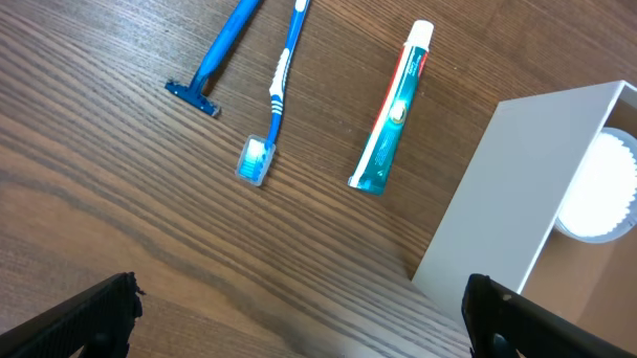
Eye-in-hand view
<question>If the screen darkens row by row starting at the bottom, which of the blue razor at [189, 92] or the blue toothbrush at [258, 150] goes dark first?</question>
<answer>the blue toothbrush</answer>
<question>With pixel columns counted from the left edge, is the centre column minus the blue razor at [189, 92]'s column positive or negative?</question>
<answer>positive</answer>
